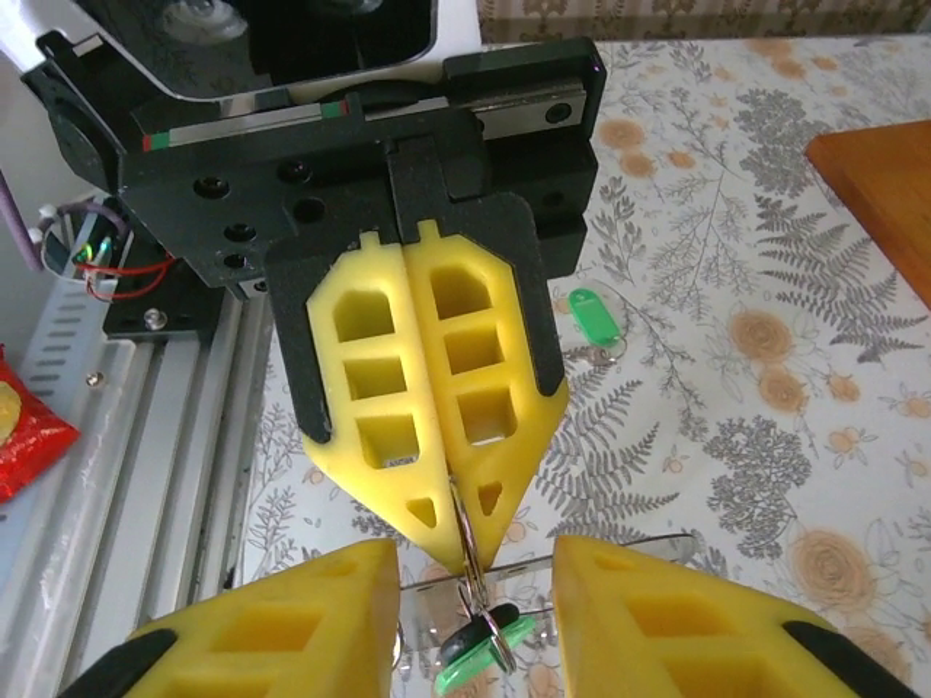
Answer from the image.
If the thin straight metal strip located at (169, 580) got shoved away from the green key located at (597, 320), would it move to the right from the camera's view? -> no
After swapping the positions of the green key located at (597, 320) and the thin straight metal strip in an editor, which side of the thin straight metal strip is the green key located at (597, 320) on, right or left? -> left
